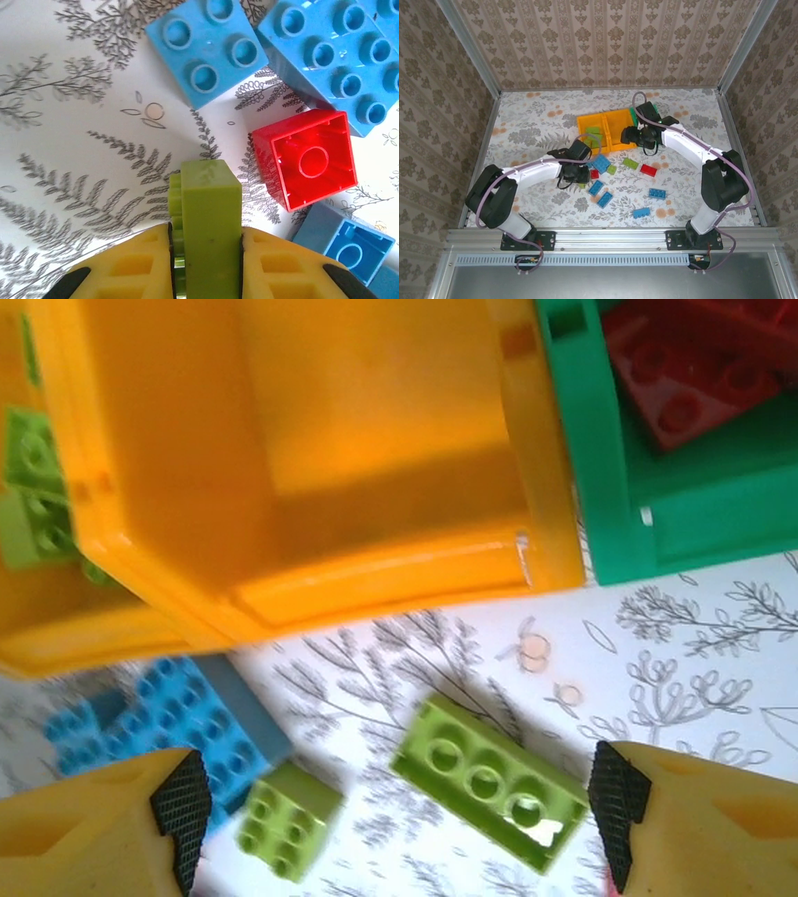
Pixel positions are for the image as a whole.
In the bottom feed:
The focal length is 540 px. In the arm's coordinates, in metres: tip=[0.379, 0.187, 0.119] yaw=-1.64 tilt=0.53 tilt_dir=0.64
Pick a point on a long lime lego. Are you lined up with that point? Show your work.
Long lime lego: pixel (492, 782)
Where the gripper would land: (500, 650)
Offset right in the picture ≈ -0.002 m
Offset up in the picture ≈ -0.046 m
Picture right, in the arm's axes = (cos(yaw), sin(yaw)) = (cos(-1.64), sin(-1.64)) = (-0.069, -0.998)
Picture up, in the arm's axes = (-sin(yaw), cos(yaw)) = (0.998, -0.069)
Move = offset right · picture right + offset up · picture up = -0.002 · (-0.069, -0.998) + (-0.046) · (0.998, -0.069) = (-0.046, 0.005) m
Target = tip + move = (0.379, 0.187) + (-0.046, 0.005) = (0.333, 0.192) m
Length of the move = √((-0.046)² + 0.005²) = 0.046 m
Lined up (within 0.02 m)? 0.046 ≥ 0.02, so no
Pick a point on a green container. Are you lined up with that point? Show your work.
Green container: pixel (611, 441)
Where the gripper would land: (500, 650)
Offset right in the picture ≈ 0.035 m
Offset up in the picture ≈ 0.059 m
Picture right, in the arm's axes = (cos(yaw), sin(yaw)) = (cos(-1.64), sin(-1.64)) = (-0.069, -0.998)
Picture up, in the arm's axes = (-sin(yaw), cos(yaw)) = (0.998, -0.069)
Move = offset right · picture right + offset up · picture up = 0.035 · (-0.069, -0.998) + 0.059 · (0.998, -0.069) = (0.056, -0.039) m
Target = tip + move = (0.379, 0.187) + (0.056, -0.039) = (0.435, 0.148) m
Length of the move = √(0.056² + (-0.039)²) = 0.068 m
Lined up (within 0.02 m)? 0.068 ≥ 0.02, so no
